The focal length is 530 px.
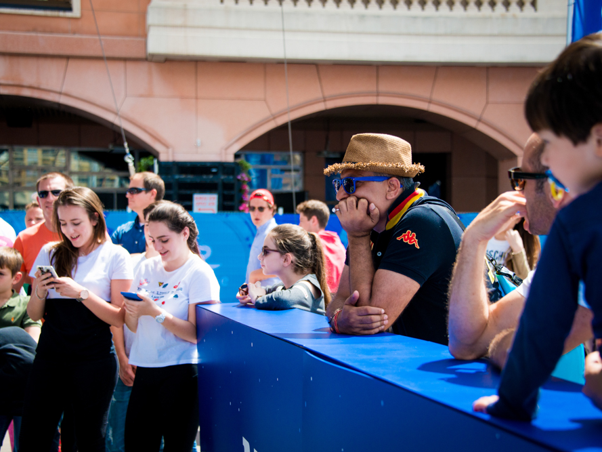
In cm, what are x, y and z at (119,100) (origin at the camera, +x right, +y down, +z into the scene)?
(-359, -248, 1052)

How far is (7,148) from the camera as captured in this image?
13115 millimetres

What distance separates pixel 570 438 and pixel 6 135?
14.6 meters

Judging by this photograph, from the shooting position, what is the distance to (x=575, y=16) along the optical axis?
4333 mm

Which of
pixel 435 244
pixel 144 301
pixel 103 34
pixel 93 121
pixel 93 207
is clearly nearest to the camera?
pixel 435 244

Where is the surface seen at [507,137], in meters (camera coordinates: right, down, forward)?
(4.53, -1.93, 11.69)

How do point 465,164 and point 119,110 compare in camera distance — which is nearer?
point 119,110

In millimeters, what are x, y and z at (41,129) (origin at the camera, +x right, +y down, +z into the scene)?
(-6434, -2402, 13166)

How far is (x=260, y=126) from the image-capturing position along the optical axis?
36.3 ft

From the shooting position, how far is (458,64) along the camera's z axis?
1102 cm

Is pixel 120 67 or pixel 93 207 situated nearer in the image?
pixel 93 207

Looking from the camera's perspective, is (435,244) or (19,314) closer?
(435,244)

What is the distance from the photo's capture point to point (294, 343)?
5.81 feet

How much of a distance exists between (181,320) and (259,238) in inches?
129

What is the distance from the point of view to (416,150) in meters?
14.5

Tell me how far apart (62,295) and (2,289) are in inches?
48.2

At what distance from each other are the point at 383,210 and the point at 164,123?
9.08m

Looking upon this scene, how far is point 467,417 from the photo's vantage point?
1051 mm

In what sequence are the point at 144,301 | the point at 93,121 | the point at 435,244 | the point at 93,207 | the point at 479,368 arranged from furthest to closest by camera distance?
the point at 93,121 > the point at 93,207 > the point at 144,301 > the point at 435,244 > the point at 479,368

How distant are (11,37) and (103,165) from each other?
405 centimetres

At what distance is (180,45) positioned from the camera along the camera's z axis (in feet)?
33.1

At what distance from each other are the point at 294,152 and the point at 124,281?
1143cm

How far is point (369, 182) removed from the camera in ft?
7.45
